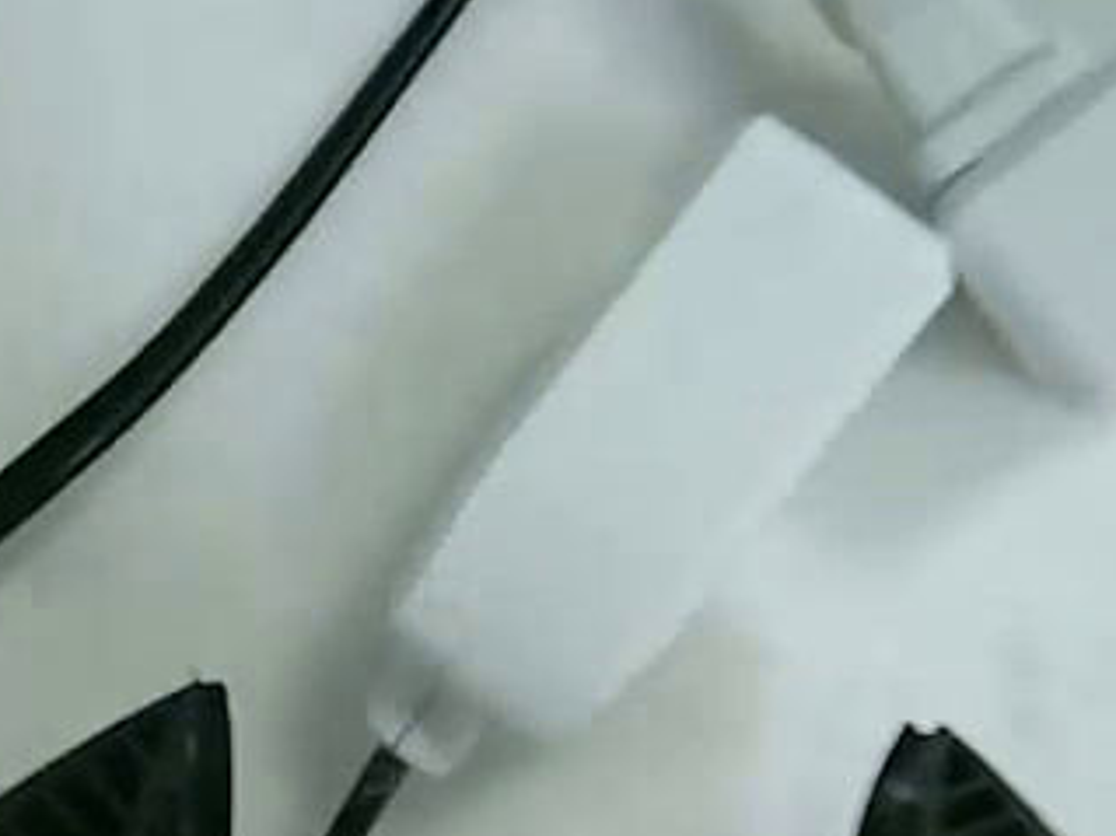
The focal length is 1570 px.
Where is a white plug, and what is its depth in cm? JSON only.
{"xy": [662, 463], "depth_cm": 12.5}
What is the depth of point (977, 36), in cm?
12.2
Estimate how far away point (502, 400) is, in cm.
15.3
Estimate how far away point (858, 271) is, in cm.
12.2
